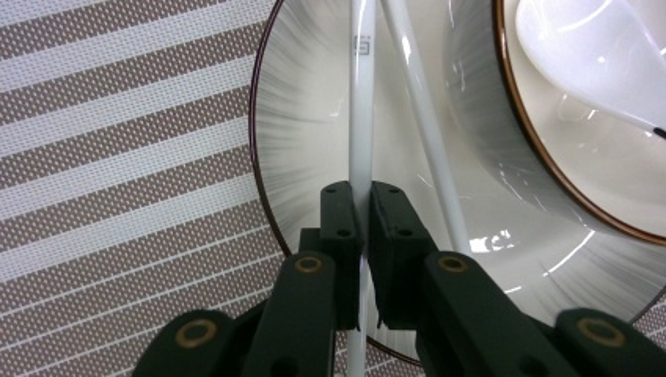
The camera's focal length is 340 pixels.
How much distance separates the camera from the saucer at pixel 303,118? No need to be exact.
5 inches

Depth reading at the spot at pixel 514,84? No need to be exact.
3 inches

Find a bowl and give the pixel.
478,102

the depth at the white spoon? No need to be exact.
5 inches

Estimate the real-world distance between the spot at pixel 555,292 and the spot at pixel 135,101. No need to be exact.
7 inches

